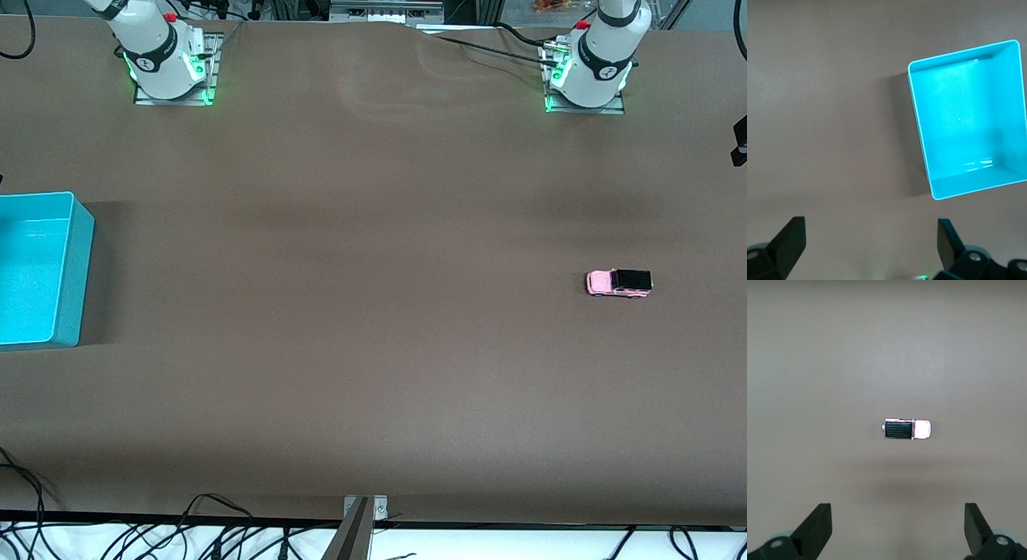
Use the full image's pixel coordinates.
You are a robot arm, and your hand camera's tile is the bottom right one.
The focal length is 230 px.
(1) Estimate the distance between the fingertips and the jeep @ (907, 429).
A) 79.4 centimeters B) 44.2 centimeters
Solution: B
